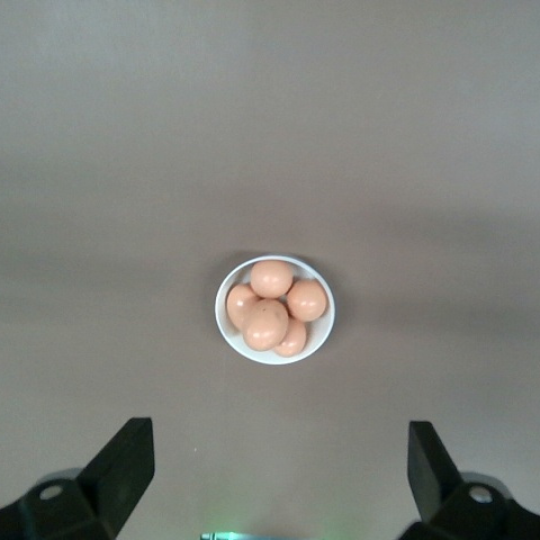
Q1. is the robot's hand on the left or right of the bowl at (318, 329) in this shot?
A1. left

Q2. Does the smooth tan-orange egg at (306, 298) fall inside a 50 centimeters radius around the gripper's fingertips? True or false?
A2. True

